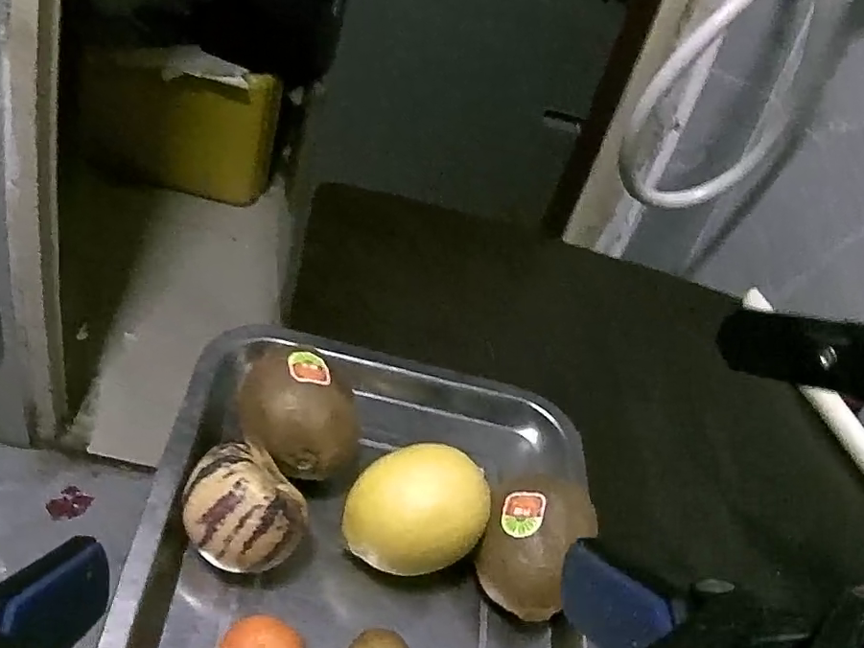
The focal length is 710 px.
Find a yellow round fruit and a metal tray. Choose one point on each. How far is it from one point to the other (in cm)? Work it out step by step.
Yellow round fruit: at (416, 509), depth ~ 28.2 cm
Metal tray: at (172, 609), depth ~ 27.5 cm
Gap in the image plane ~ 10.8 cm
Depth gap = 28.2 - 27.5 = 0.7 cm
Straight-line distance = sqrt(gap in the image plane**2 + depth gap**2) = sqrt(10.8**2 + 0.7**2) = 10.8 cm
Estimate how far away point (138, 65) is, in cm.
153.1
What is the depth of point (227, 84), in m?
1.554
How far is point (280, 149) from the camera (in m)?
1.841
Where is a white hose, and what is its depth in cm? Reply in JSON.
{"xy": [773, 124], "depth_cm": 61.5}
